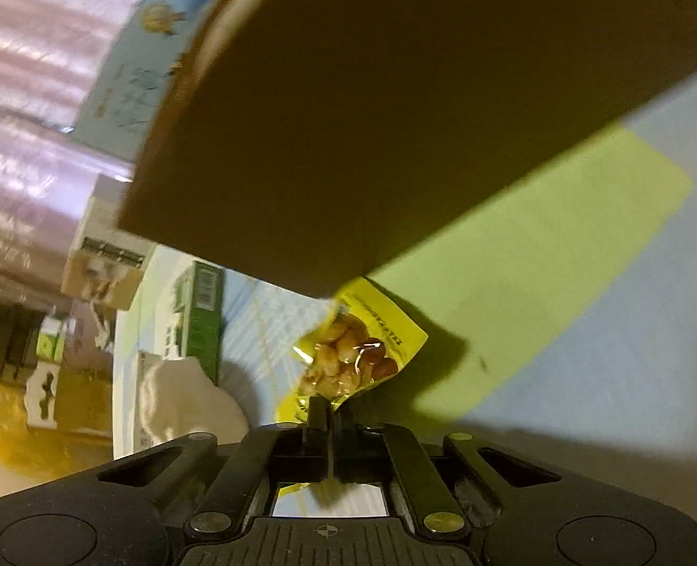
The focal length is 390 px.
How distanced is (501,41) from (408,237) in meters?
0.10

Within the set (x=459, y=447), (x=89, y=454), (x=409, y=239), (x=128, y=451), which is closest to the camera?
(x=459, y=447)

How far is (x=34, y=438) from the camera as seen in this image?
1105mm

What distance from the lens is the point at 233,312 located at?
1.083 feet

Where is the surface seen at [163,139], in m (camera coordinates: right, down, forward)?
(-0.060, -0.049, 0.116)

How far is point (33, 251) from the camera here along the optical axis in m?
1.40

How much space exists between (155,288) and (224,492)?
1.801ft

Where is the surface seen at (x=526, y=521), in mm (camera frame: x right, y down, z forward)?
(30, 39, 53)

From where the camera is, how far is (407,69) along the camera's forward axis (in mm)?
105

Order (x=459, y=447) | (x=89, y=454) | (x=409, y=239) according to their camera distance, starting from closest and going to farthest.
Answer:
(x=459, y=447)
(x=409, y=239)
(x=89, y=454)

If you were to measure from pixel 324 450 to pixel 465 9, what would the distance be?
0.407ft

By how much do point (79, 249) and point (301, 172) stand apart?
1.839ft

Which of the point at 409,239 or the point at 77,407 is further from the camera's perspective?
the point at 77,407

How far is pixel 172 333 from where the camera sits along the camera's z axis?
12.90 inches

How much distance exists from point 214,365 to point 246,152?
0.752ft

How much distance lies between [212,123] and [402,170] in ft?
0.23

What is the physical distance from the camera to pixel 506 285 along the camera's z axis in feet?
0.51

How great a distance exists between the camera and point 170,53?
16.85 inches

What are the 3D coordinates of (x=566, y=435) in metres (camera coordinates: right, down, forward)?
(0.077, 0.051, 0.116)

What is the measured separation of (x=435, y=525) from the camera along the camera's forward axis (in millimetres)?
54

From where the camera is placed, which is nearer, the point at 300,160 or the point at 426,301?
the point at 300,160

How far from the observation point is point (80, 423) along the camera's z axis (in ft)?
3.71

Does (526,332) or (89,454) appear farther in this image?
(89,454)
